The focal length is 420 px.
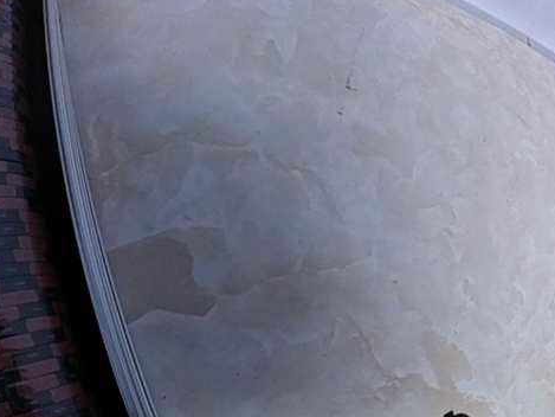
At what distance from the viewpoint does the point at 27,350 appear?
0.081m

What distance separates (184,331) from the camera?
0.127 metres

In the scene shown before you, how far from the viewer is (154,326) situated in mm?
125

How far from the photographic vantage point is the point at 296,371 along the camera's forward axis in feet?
0.429

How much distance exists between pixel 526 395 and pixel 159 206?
0.558 feet

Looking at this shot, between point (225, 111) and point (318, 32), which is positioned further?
point (318, 32)

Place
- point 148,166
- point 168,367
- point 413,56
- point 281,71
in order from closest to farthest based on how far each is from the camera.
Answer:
point 168,367 < point 148,166 < point 281,71 < point 413,56

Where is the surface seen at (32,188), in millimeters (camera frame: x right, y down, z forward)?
(-65, -6, 99)

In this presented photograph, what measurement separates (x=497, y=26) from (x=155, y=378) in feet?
0.881

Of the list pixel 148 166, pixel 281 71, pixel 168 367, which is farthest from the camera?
pixel 281 71

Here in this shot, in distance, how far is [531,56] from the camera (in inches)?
8.81

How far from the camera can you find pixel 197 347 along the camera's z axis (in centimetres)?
12.6

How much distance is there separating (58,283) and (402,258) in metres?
0.119

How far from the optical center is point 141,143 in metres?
0.144

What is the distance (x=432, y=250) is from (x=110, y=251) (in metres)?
0.120

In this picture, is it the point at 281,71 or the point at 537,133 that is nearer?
the point at 281,71

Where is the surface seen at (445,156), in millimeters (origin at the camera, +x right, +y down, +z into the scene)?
(74, -24, 175)

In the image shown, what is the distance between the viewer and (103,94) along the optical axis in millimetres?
147

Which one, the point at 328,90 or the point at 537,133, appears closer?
the point at 328,90

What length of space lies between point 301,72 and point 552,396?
185mm

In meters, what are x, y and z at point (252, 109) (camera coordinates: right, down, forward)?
(-0.010, -0.038, 0.159)

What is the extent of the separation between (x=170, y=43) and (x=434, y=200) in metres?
0.127

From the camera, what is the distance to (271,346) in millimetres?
132
